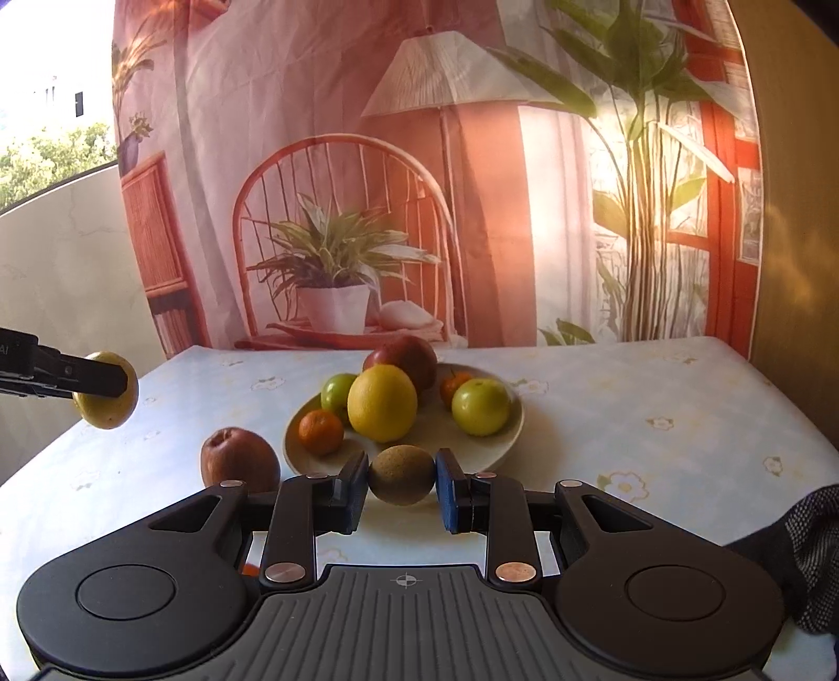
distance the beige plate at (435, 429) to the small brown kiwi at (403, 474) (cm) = 20.4
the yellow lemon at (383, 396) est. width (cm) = 5.4
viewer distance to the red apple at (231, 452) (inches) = 9.8
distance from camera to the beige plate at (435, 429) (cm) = 32.7
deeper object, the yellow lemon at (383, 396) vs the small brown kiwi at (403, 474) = yellow lemon
